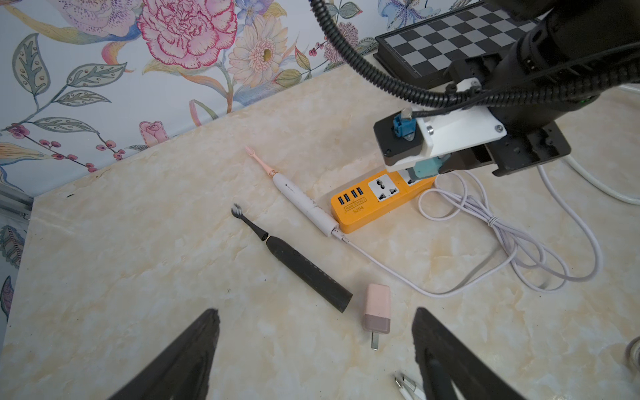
**Exercise: find the lateral displacement from the fingertips to the black toothbrush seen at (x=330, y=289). Answer in cm. Answer in JSON. Use signs: + is right.**
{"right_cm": 1.6}

**How far away along the pointing direction is the black toothbrush from the gripper fingertips, in cm? Answer in JSON.**
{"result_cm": 13.5}

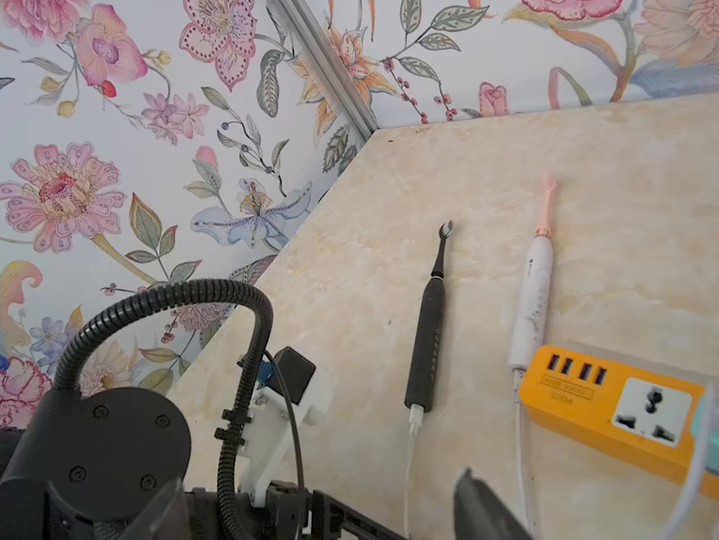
**Exercise: find the lateral displacement from the fingertips to the black toothbrush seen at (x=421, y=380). Answer in cm. Answer in JSON. Use signs: + is right.**
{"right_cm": 8.7}

**How far away along the pointing direction is the black toothbrush from the gripper fingertips, in cm? Answer in JSON.**
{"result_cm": 24.7}

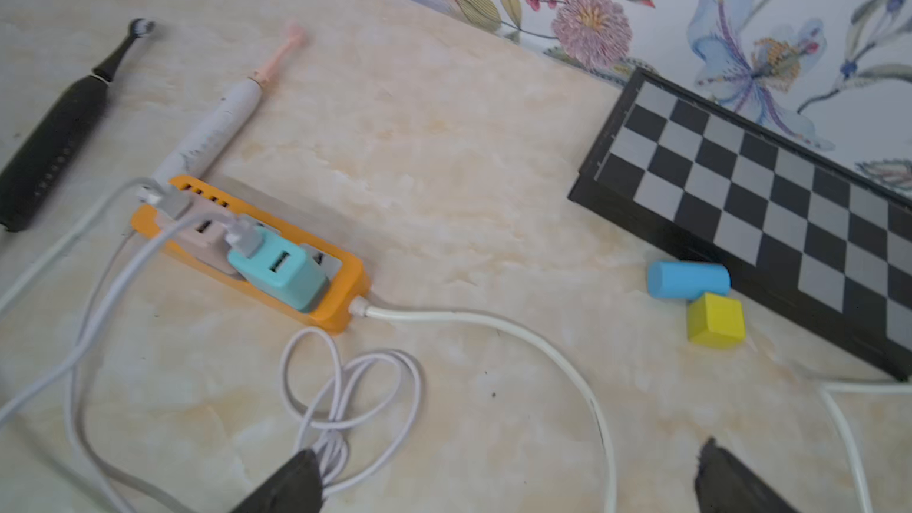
**Exercise: find the lateral displacement from the fingertips to the black toothbrush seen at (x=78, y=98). Answer in cm. Answer in JSON. Count right as positive.**
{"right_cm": -35.1}

**How far away along the pointing direction is the black toothbrush from the gripper fingertips, in cm? Answer in JSON.**
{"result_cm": 26.9}

